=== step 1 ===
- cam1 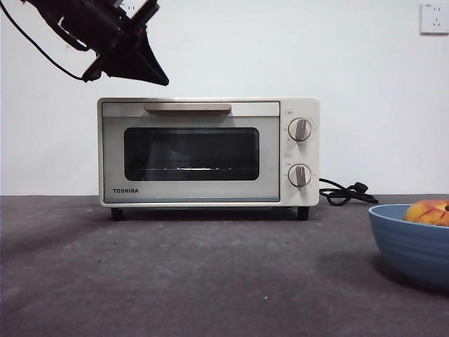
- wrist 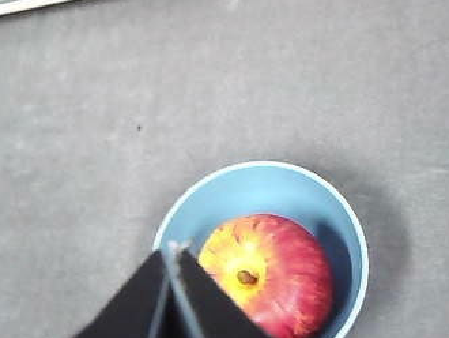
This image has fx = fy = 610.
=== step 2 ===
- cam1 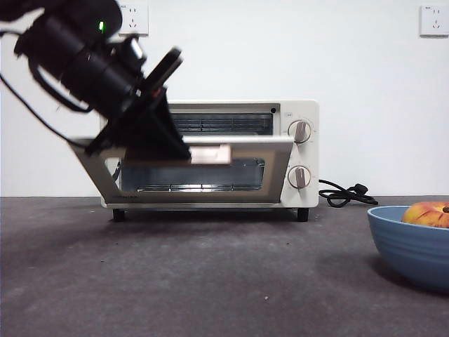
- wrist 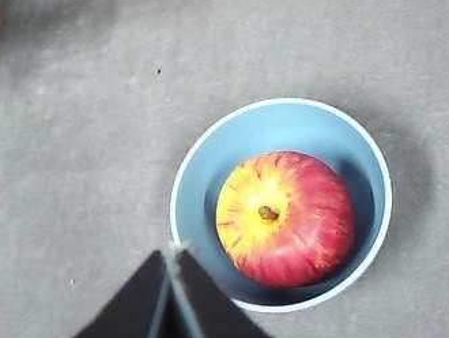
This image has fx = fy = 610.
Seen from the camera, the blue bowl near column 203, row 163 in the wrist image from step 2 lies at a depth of 14.7 inches.
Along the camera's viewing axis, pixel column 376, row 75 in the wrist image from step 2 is 15.9 inches out.
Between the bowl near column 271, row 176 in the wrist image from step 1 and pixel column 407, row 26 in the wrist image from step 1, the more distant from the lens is pixel column 407, row 26 in the wrist image from step 1.
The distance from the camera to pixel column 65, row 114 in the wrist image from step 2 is 18.8 inches.
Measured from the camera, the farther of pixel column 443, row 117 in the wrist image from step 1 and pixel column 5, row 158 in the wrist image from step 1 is pixel column 5, row 158 in the wrist image from step 1.
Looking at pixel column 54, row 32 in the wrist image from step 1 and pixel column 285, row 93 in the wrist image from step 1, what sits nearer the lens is pixel column 285, row 93 in the wrist image from step 1.
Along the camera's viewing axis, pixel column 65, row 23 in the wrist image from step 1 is 21.4 inches out.
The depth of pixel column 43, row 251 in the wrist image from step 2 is 17.1 inches.
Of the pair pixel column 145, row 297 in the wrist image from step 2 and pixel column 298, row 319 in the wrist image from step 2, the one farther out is pixel column 298, row 319 in the wrist image from step 2.
